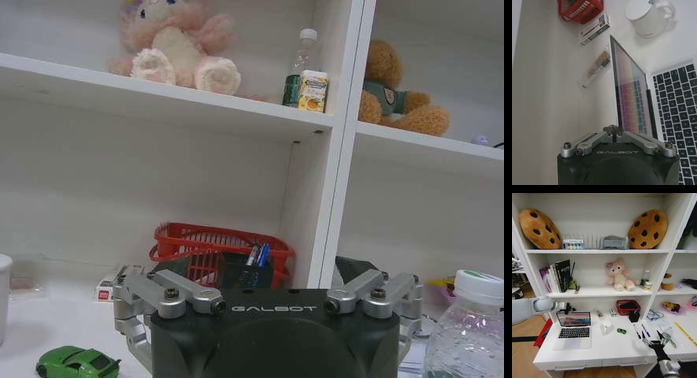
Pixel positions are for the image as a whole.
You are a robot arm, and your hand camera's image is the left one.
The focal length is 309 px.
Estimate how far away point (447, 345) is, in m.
0.241
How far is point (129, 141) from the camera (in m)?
0.665
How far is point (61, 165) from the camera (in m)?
0.650
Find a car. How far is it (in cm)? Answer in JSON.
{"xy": [77, 362], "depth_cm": 30.1}
